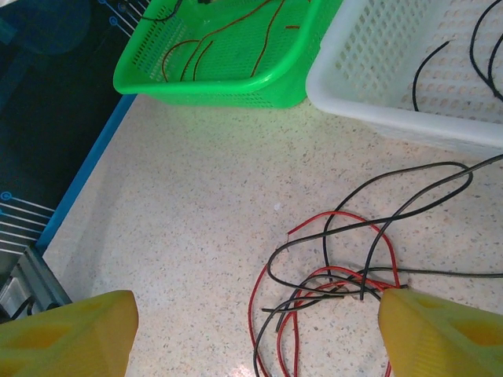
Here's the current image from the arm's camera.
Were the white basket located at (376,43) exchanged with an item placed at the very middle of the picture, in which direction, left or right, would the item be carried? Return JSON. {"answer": "right"}
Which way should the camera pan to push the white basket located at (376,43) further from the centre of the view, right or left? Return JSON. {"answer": "left"}
